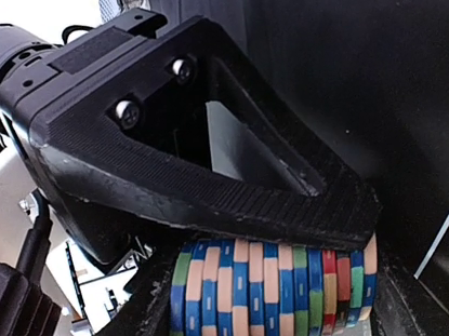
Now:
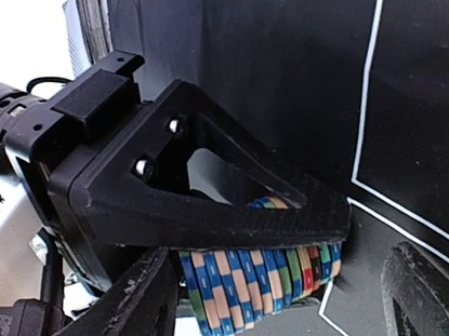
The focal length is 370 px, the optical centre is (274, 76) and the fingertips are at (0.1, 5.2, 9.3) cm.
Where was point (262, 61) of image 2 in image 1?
[341, 4]
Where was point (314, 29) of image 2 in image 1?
out of view
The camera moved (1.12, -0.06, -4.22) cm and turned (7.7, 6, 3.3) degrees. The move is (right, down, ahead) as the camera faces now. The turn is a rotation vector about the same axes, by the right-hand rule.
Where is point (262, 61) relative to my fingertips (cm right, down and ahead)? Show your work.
Match in image 1: (341, 4)
Lens distortion: small
With the camera's turn undone = (341, 4) rotated by (-7.7, -6, -3.3) degrees = (298, 53)
Disparity in x = 298 - 262 = 36 px
Pixels from centre = 298 - 274 = 24 px
Depth = (focal length * move right - pixels from centre * move ahead) / disparity = (370 * 1.12 - 24 * (-4.22)) / 36 = (414.4 - (-101.28)) / 36 = 515.68 / 36 = 14.3 cm
Right of the camera = (x - centre x) * depth / focal length = (262 - 274) * 14.3 / 370 = -0.5 cm
Down from the camera = (y - centre y) * depth / focal length = (61 - 76) * 14.3 / 370 = -0.6 cm
Offset = (right, down, depth) - fingertips = (-0.5, -0.6, 14.3) - (0.1, 5.2, 9.3) = (-0.6, -5.8, 5.0) cm
Between the fingers? no
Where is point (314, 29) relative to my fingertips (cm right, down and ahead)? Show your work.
Match in image 1: out of view, so can't triangulate
Estimated depth: about 11.7 cm
Right of the camera = (x - centre x) * depth / focal length = (314 - 274) * 11.7 / 370 = 1.3 cm
Down from the camera = (y - centre y) * depth / focal length = (29 - 76) * 11.7 / 370 = -1.5 cm
Offset = (right, down, depth) - fingertips = (1.3, -1.5, 11.7) - (0.1, 5.2, 9.3) = (1.2, -6.7, 2.4) cm
Between the fingers? no
